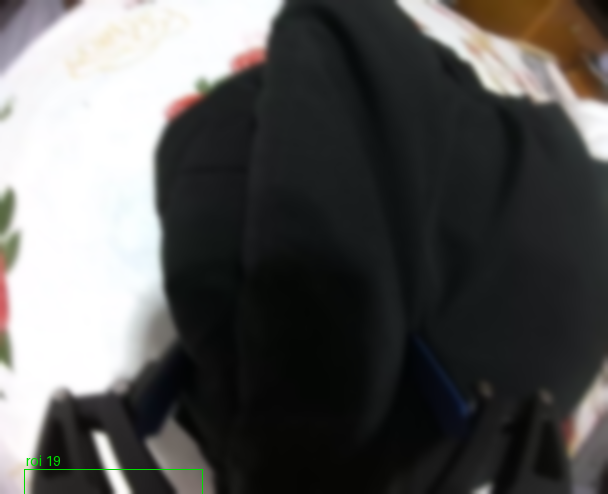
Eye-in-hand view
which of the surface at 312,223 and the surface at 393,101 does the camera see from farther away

the surface at 393,101

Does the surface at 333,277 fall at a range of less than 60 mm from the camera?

no

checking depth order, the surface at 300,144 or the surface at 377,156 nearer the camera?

the surface at 300,144

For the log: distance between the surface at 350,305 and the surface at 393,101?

95 mm

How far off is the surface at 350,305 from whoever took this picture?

75 mm

